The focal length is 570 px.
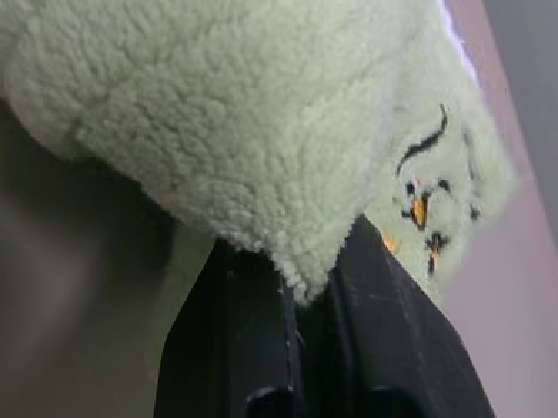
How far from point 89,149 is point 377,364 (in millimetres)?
41

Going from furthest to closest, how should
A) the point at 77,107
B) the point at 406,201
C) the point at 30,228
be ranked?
the point at 406,201 → the point at 30,228 → the point at 77,107

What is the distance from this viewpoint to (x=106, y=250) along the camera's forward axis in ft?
0.33

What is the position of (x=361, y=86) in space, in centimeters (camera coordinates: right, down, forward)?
(1.0, -1.5, 7.0)

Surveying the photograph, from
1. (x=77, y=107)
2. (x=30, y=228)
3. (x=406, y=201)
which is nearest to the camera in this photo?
(x=77, y=107)

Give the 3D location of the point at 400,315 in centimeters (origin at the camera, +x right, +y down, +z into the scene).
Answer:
(1.4, 1.2, 6.7)

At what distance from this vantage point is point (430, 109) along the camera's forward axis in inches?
5.51

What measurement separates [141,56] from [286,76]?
0.62 inches

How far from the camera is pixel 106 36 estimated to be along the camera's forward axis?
5.8 cm

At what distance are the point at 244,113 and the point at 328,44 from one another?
1.4 cm

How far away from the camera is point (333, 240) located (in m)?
0.07

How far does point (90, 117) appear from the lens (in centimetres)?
6.1

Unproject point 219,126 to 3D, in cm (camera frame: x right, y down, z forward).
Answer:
(-0.7, -0.9, 6.0)

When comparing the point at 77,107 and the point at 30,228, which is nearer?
the point at 77,107

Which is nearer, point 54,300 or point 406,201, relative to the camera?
point 54,300

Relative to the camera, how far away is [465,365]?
7.0cm

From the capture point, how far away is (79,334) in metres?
0.10

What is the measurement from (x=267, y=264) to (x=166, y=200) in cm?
1.5

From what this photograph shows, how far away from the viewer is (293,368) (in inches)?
2.45

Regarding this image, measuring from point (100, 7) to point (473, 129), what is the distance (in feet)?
0.43

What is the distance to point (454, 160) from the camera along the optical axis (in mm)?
148

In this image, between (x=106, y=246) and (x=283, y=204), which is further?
(x=106, y=246)
